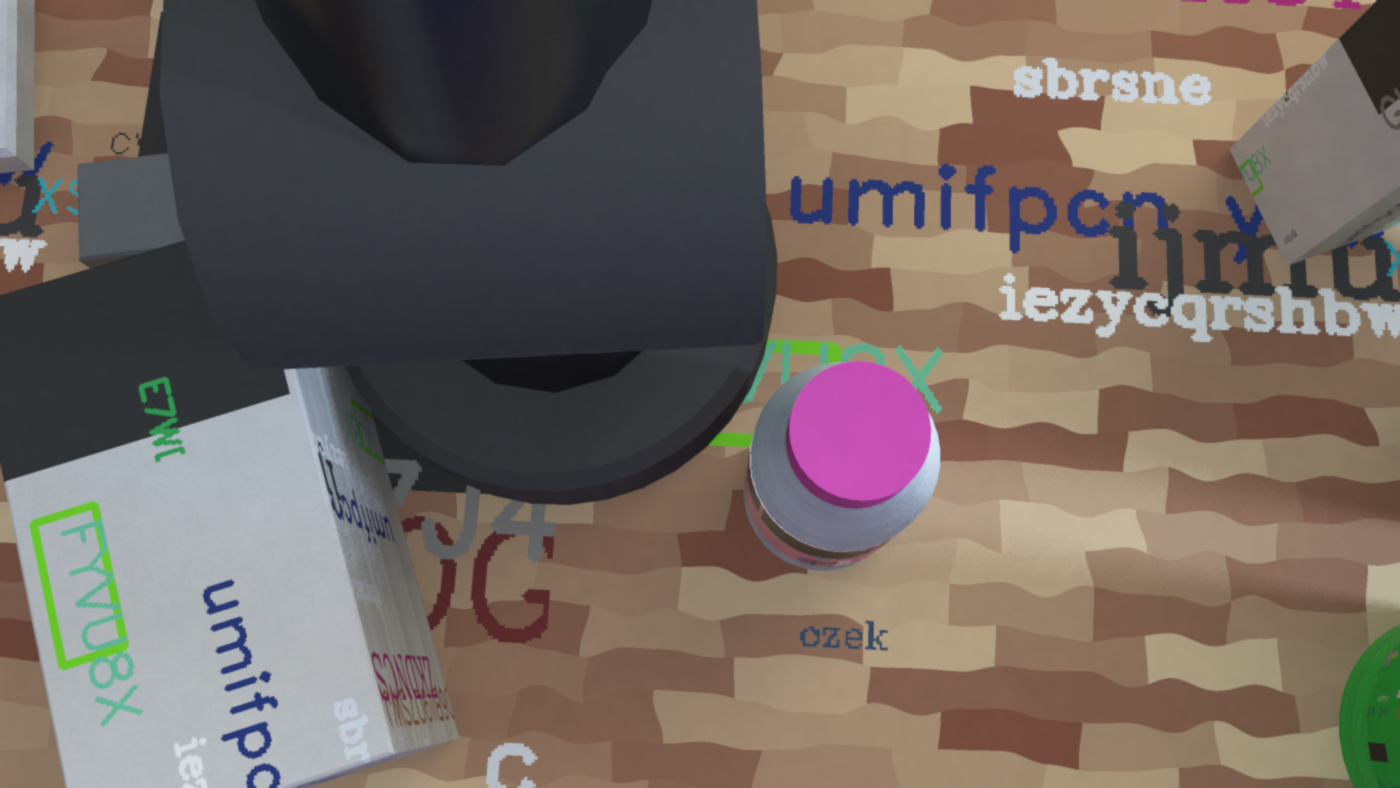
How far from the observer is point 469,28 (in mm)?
188

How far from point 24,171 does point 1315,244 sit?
37.5 cm

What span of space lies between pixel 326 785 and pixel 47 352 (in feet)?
0.440

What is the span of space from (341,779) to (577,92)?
0.216 metres

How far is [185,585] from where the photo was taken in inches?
10.91

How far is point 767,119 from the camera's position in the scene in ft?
1.251

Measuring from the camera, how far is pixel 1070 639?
0.347 metres

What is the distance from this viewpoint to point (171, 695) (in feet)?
0.892

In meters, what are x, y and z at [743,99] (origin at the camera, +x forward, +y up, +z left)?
(0.211, 0.049, -0.007)

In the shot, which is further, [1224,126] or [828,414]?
[1224,126]

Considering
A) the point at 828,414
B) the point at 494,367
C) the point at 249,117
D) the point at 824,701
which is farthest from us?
the point at 824,701

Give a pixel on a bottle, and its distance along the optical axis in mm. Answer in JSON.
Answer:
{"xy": [839, 464], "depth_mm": 266}

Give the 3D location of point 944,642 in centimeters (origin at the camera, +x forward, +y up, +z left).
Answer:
(34.7, -6.8, -6.7)

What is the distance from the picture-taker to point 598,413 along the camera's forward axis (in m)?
0.326

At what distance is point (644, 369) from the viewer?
0.328 metres

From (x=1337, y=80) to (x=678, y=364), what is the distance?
0.593 feet

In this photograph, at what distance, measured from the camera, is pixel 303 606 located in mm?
276

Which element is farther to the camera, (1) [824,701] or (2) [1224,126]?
(2) [1224,126]
